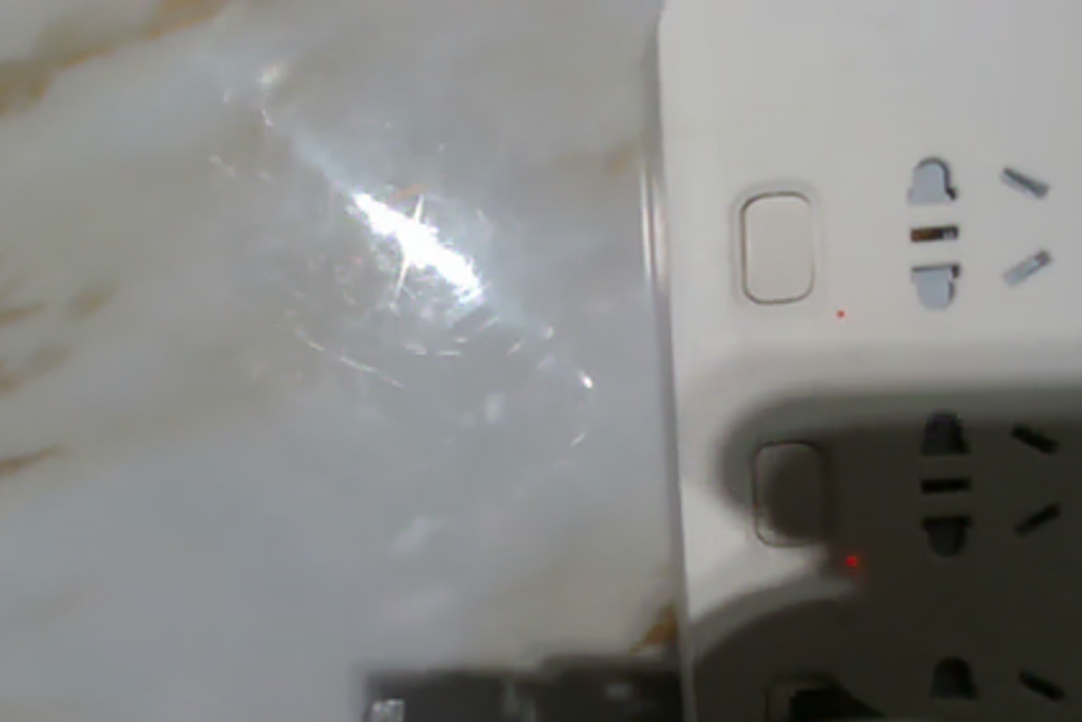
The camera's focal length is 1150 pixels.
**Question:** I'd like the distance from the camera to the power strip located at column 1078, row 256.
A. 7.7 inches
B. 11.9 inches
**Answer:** A. 7.7 inches

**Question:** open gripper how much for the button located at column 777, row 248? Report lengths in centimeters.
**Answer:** 1.2 centimeters

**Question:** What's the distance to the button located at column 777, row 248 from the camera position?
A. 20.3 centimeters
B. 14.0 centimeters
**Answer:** A. 20.3 centimeters

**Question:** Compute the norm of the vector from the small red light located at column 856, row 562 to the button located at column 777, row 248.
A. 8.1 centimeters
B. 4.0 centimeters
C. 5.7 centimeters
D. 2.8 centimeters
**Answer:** C. 5.7 centimeters

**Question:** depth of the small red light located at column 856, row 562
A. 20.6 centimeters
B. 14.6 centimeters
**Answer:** A. 20.6 centimeters

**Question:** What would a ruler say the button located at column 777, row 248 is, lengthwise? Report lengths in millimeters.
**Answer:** 19 millimeters

